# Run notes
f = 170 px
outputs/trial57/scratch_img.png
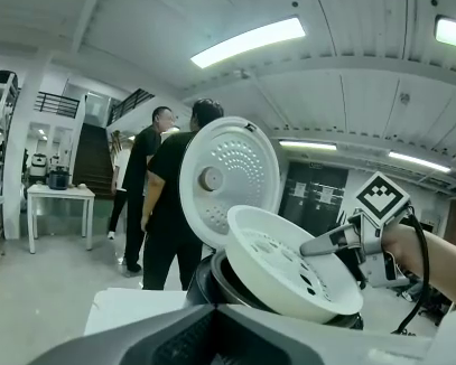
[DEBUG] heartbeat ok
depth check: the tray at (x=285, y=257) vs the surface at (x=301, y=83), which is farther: The surface at (x=301, y=83).
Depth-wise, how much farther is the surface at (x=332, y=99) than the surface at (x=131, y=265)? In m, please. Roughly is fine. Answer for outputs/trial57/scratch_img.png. Approx. 0.9 meters.
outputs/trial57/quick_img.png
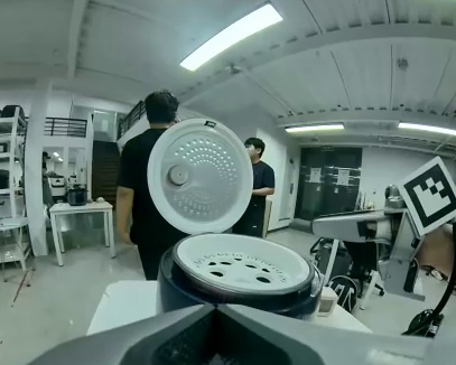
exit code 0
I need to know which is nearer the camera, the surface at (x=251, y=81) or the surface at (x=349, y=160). The surface at (x=251, y=81).
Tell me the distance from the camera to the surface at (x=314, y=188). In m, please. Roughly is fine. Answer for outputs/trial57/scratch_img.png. Approx. 4.8 meters.
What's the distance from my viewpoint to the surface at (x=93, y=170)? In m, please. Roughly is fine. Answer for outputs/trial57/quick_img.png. Approx. 3.7 meters.
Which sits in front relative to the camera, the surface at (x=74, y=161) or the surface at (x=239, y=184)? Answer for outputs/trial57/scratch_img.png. The surface at (x=239, y=184).
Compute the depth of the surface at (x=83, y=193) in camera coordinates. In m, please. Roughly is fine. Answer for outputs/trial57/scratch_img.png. Approx. 1.7 meters.
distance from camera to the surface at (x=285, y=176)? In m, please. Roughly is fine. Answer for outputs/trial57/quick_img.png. Approx. 4.5 meters.
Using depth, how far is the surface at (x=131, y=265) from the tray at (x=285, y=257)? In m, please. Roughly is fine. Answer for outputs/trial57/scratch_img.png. Approx. 1.8 meters.
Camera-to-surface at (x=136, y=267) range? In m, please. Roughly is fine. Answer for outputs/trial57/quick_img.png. Approx. 1.8 meters.
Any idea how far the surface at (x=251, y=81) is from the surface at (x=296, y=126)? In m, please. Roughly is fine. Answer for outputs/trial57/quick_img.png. Approx. 1.3 meters.
